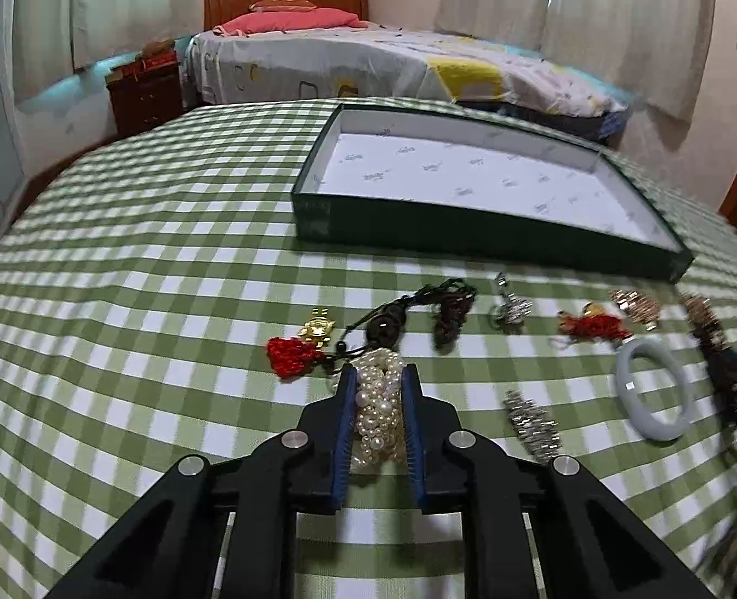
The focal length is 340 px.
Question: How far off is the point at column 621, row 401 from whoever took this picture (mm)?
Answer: Looks like 142 mm.

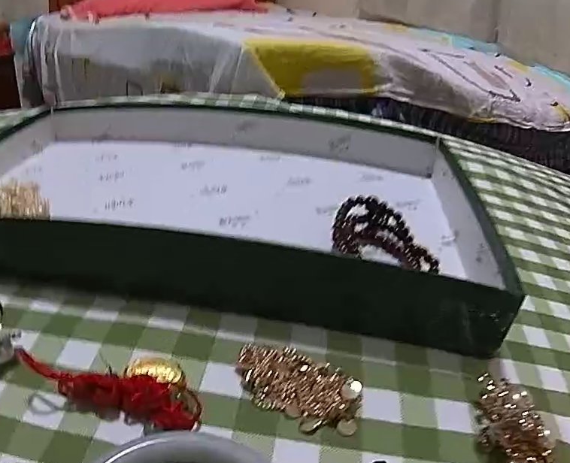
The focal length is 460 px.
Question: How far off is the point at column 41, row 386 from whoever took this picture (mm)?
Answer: Looks like 143 mm.

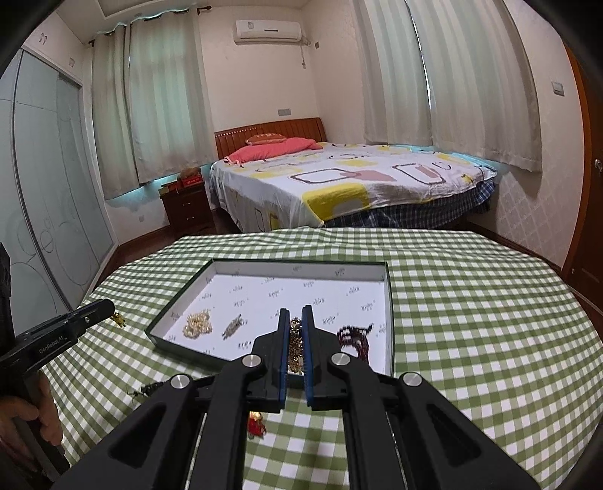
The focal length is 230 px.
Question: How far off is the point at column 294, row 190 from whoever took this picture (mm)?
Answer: Looks like 679 mm.

